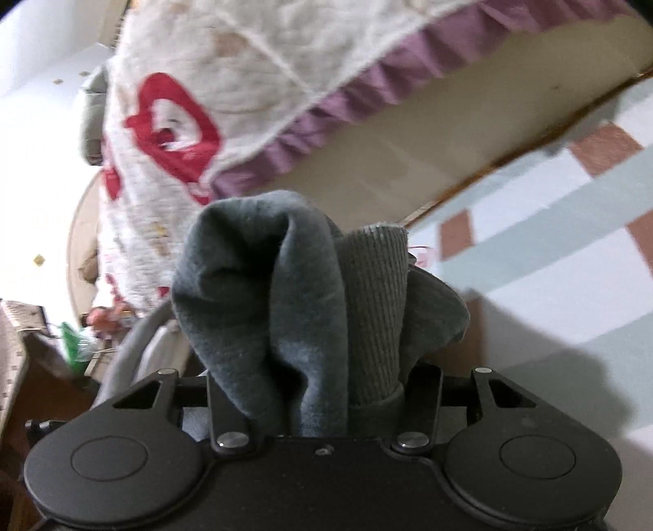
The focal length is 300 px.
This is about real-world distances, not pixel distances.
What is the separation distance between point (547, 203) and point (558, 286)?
9.3 cm

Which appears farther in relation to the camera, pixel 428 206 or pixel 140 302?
pixel 140 302

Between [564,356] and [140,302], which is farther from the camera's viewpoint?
[140,302]

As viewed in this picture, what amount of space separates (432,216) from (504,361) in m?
0.233

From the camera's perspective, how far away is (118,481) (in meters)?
0.037

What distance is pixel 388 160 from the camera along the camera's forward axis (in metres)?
0.345

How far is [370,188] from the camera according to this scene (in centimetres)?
38.4

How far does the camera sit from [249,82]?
30.2 cm

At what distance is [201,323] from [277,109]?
0.340m

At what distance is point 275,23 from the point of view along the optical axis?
0.772 ft

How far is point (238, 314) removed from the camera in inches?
2.63

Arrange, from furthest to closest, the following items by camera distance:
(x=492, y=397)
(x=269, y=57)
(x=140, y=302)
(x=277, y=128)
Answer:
1. (x=140, y=302)
2. (x=277, y=128)
3. (x=269, y=57)
4. (x=492, y=397)

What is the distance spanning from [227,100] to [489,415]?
0.411 meters

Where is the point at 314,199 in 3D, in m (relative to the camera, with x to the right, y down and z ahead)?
(-0.010, -0.120, 0.426)

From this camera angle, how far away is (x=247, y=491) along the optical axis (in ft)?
0.142

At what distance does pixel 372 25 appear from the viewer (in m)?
0.201

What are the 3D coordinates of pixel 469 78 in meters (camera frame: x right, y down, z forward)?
(0.153, -0.211, 0.233)
